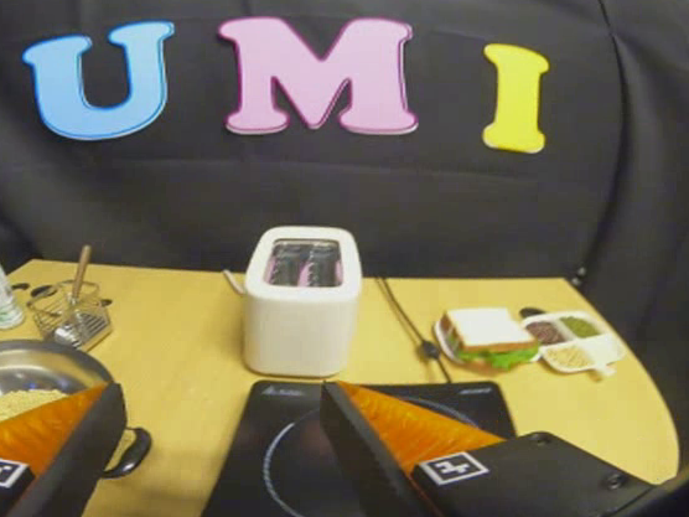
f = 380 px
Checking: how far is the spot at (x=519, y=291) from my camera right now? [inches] Around 27.8 in.
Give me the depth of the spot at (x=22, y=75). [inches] Around 18.7 in.
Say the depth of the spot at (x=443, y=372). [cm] Around 44.0 cm.
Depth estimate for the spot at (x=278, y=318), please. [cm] Around 36.6 cm.
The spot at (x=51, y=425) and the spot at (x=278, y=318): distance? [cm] Around 28.8 cm.
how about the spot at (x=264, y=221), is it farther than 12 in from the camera Yep.
